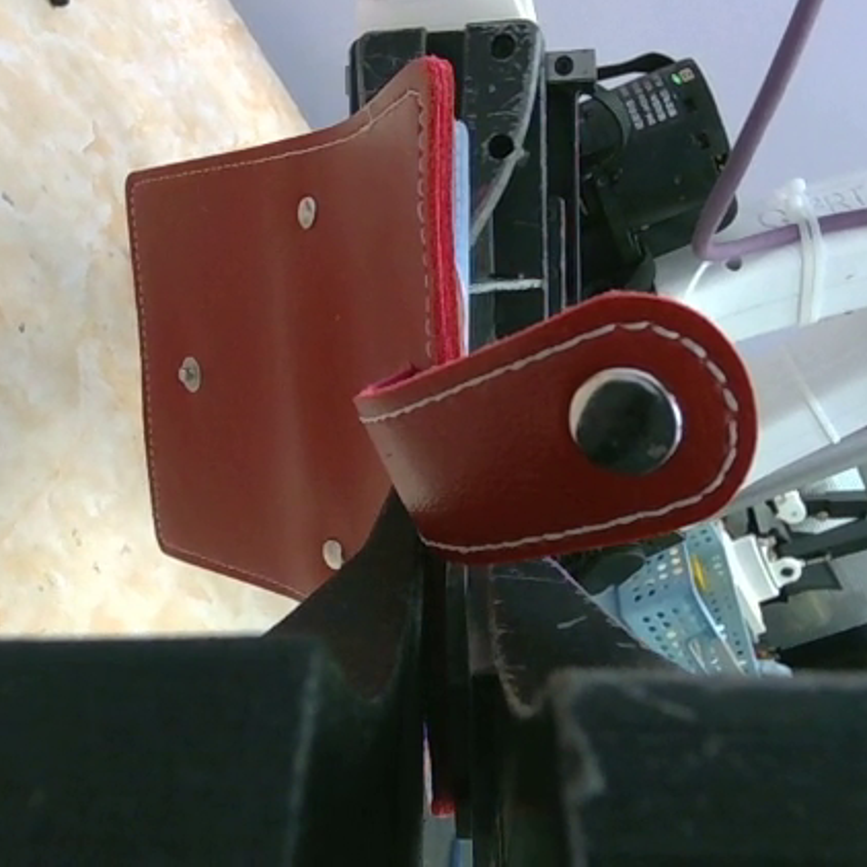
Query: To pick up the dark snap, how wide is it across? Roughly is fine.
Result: Approx. 1 cm.
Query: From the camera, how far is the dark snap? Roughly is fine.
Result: Approx. 9 cm.
